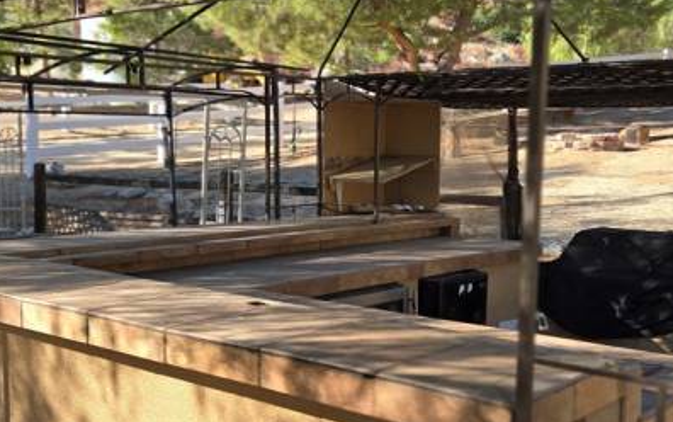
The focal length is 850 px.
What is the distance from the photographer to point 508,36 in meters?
15.4

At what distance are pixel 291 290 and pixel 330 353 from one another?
1.94m

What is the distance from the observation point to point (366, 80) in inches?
262

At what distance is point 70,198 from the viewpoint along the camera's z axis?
17525 millimetres

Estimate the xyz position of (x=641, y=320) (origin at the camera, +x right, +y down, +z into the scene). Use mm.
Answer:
(2165, 781, 6058)

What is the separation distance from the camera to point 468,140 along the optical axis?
777cm

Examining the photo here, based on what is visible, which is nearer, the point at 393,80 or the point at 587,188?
the point at 393,80

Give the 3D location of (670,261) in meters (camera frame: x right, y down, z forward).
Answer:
(2.40, 0.36, 6.15)

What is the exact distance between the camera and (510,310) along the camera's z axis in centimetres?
618

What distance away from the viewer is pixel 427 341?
265cm

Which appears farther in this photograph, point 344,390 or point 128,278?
point 128,278

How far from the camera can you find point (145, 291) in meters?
3.42

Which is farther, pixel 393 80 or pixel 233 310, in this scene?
pixel 393 80

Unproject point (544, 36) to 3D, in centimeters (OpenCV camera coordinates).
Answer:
(42, -35, 171)

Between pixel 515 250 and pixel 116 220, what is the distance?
641cm

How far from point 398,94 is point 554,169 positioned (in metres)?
11.5

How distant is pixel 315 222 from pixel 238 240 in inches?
50.8

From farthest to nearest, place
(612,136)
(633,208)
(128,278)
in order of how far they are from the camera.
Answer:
(612,136), (633,208), (128,278)

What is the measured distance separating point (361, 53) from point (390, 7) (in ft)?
26.2

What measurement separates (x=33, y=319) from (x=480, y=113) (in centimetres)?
527

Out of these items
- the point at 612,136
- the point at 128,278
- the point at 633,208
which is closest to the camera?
the point at 128,278

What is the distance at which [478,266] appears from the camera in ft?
19.0

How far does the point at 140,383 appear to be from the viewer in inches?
120
